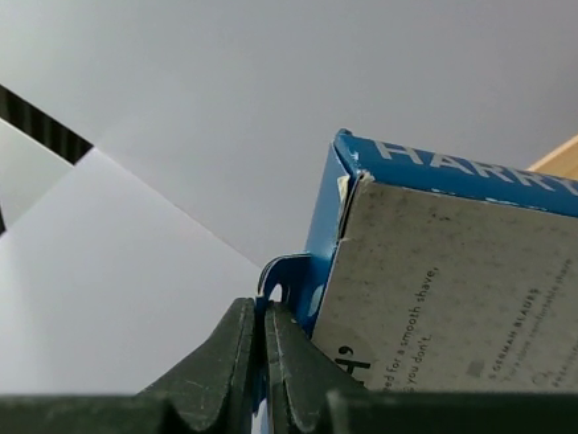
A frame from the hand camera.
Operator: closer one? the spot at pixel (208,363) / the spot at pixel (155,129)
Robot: The spot at pixel (208,363)
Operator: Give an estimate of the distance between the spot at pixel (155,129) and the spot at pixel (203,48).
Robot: ~7.6 inches
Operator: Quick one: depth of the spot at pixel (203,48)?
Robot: ~23.5 inches
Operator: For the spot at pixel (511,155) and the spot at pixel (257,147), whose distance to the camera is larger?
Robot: The spot at pixel (257,147)
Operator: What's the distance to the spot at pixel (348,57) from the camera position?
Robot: ~20.3 inches
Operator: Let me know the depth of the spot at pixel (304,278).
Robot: ~5.7 inches
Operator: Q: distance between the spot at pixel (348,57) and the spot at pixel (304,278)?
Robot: ~16.3 inches
